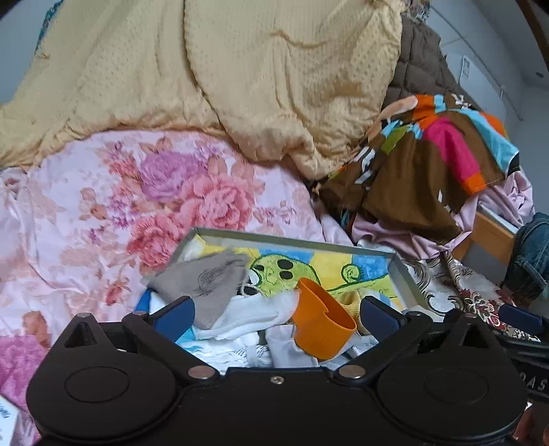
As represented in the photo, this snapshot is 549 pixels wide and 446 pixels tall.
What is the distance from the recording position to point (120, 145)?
0.42m

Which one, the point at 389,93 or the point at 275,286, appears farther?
the point at 389,93

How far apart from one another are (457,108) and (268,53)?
0.58 m

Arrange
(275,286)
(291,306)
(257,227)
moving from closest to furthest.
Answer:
(291,306) < (275,286) < (257,227)

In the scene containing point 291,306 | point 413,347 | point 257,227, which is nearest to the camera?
point 413,347

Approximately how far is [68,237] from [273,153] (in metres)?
0.42

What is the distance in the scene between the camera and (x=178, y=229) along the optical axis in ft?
1.38

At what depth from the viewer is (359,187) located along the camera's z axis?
495 millimetres

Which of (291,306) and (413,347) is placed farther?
(291,306)

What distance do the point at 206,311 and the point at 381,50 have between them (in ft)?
2.29

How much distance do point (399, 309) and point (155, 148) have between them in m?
0.53

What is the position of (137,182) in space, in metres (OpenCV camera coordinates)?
(-0.256, -0.100, 0.413)

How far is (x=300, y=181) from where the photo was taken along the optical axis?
1.915 feet

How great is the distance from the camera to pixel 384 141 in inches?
19.88

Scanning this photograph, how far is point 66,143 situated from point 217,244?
42.1 cm

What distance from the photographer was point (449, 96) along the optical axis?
509mm

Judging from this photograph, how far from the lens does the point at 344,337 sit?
8.32 inches

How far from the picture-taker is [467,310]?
291 millimetres

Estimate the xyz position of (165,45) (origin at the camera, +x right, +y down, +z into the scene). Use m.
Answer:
(-0.310, -0.529, 0.510)

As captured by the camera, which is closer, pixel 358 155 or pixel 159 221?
pixel 159 221

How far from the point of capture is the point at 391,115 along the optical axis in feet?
1.72

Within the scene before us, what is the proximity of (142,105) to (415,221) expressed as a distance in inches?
23.31

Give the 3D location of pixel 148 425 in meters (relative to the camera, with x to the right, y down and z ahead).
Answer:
(-0.027, 0.039, 0.037)
